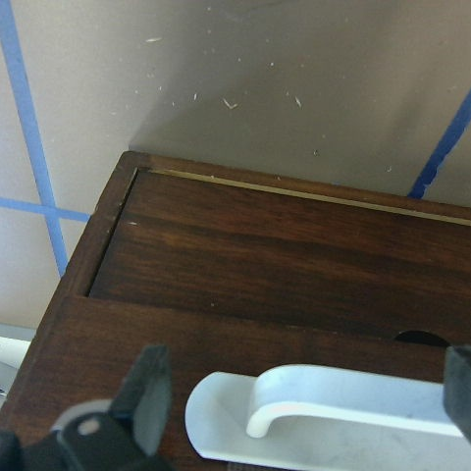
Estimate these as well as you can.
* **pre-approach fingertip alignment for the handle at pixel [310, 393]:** Right by 0.001 meters, down by 0.009 meters
